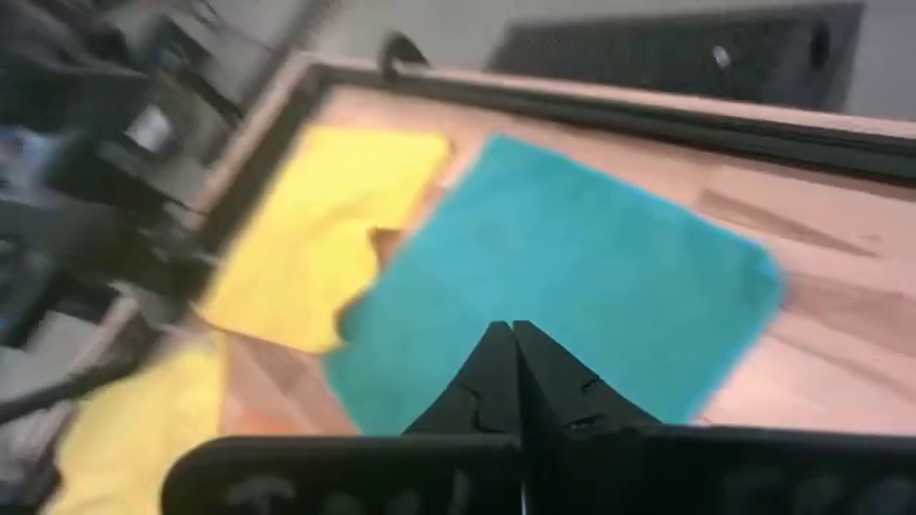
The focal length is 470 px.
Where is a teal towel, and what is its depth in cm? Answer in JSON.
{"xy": [551, 248], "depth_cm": 37.4}
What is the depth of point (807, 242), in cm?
28.4
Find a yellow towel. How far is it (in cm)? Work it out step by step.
Pixel: (301, 265)
Edges: (260, 338), (381, 130)
Size in the image = √((381 - 260)² + (338 - 130)²) = 241 px
True size ≈ 28.2 cm
Depth = focal length · true size / size in the image = 470 · 28.2 / 241 = 55.0 cm
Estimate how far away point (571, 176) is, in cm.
39.4
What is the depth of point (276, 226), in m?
0.591
